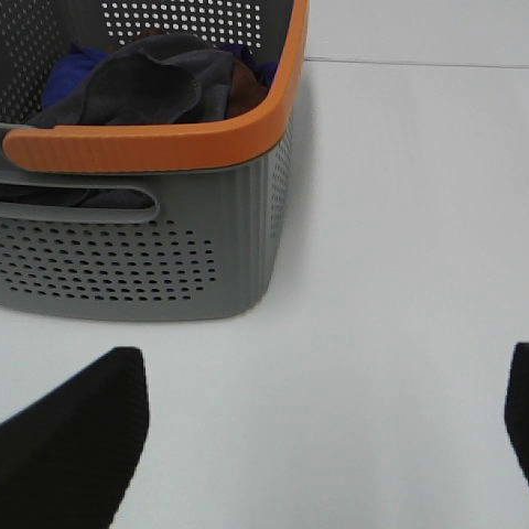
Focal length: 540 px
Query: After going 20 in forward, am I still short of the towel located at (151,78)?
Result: No
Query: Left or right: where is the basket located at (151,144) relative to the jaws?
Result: The answer is left.
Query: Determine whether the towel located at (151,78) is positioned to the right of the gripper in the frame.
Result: No
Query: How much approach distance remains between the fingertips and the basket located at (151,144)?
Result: Close to 181 mm.
